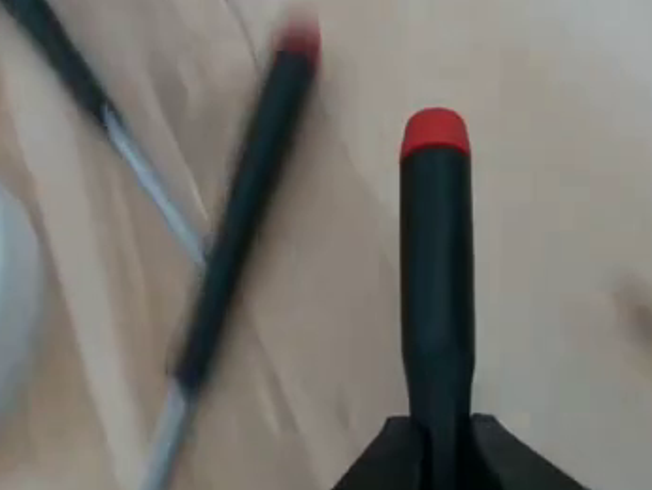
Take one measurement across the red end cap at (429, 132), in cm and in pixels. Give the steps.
True span ≈ 1.2 cm
Opposite edges: (406, 134), (466, 129)
Span in pixels = √((466 - 406)² + (134 - 129)²) = 60 px
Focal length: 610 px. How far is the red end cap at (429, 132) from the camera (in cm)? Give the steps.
Depth = focal length × true span / span in pixels = 610 × 1.2 / 60 = 12.2 cm
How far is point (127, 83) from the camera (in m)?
0.188
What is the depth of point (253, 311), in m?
0.154
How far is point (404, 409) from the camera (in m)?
0.141
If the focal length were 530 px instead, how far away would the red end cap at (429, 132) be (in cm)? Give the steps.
Depth = focal length × true span / span in pixels = 530 × 1.2 / 60 = 10.6 cm
